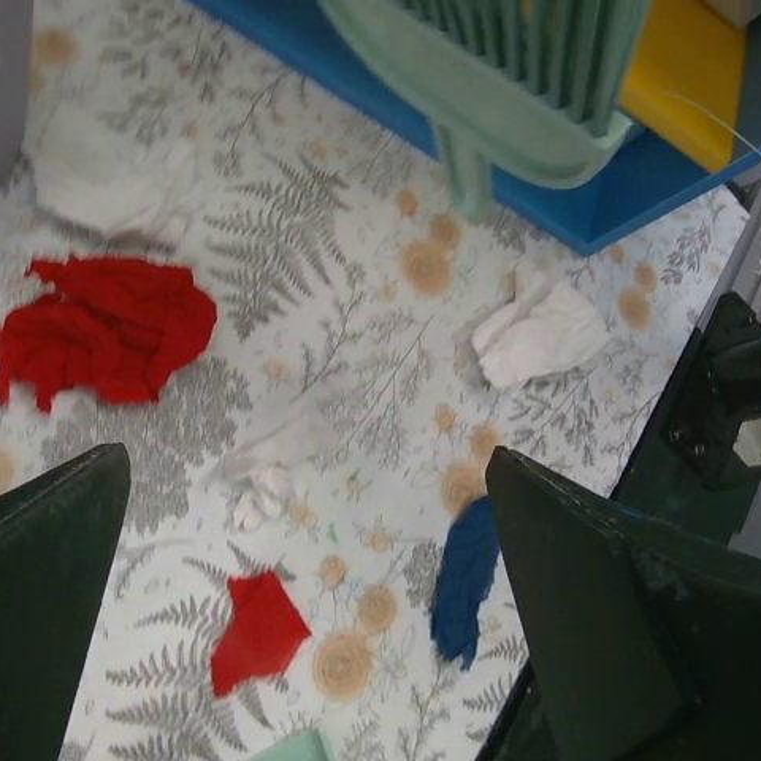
The distance from the gripper fingertips to the mint-green dustpan at 514,80 is what (centimeters)? 12.1 centimetres
